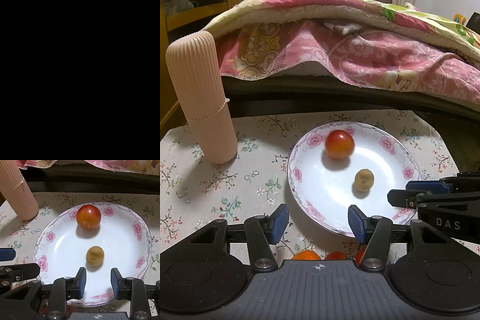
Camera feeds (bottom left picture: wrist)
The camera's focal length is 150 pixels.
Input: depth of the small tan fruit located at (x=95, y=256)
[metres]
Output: From where the picture was taken, the small tan fruit located at (x=95, y=256) is about 0.20 metres away.
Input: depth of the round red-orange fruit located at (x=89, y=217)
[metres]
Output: From where the picture was taken, the round red-orange fruit located at (x=89, y=217) is about 0.23 metres away.
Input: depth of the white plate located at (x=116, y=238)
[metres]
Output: From where the picture was taken, the white plate located at (x=116, y=238) is about 0.24 metres away.
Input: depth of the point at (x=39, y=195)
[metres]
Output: From where the picture was taken, the point at (x=39, y=195) is about 0.37 metres away.
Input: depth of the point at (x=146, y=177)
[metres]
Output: From where the picture was taken, the point at (x=146, y=177) is about 0.22 metres away.
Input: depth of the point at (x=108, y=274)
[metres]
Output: From where the picture was taken, the point at (x=108, y=274) is about 0.20 metres away.
